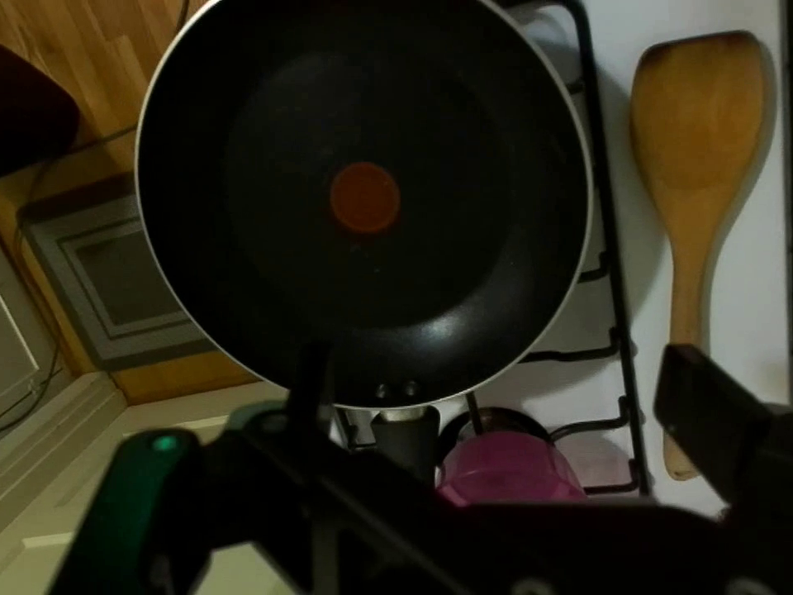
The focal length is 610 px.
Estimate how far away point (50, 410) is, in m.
1.551
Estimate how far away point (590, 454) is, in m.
0.472
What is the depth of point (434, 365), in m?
0.402
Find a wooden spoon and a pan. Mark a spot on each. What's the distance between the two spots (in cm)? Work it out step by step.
Wooden spoon: pixel (699, 77), depth ≈ 34.5 cm
Pan: pixel (364, 168), depth ≈ 37.5 cm
Difference in the image plane ≈ 19.6 cm
Depth difference = 37.5 - 34.5 = 3.0 cm
Distance = √(difference in the image plane² + depth difference²) = √(19.6² + 3.0²) = 19.8 cm
